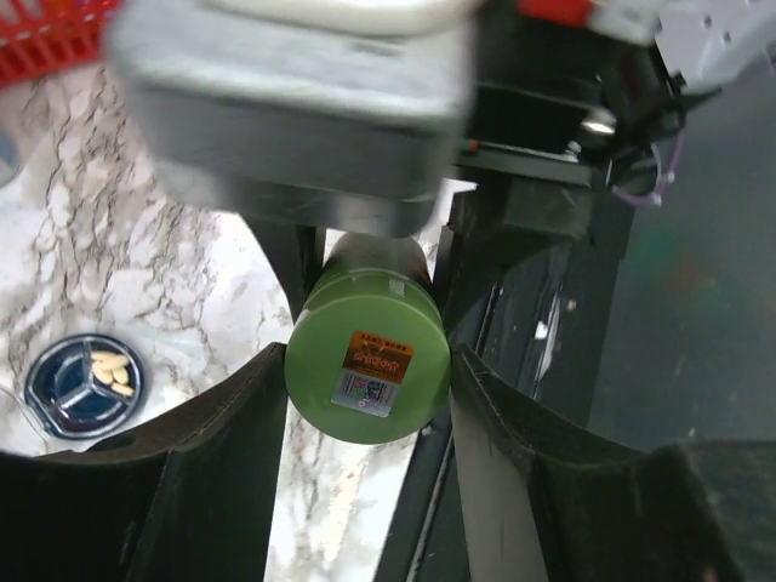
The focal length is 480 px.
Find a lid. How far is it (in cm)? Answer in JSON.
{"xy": [329, 352], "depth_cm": 13.5}
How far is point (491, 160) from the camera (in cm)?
10.8
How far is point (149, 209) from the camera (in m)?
0.377
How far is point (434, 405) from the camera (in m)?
0.141
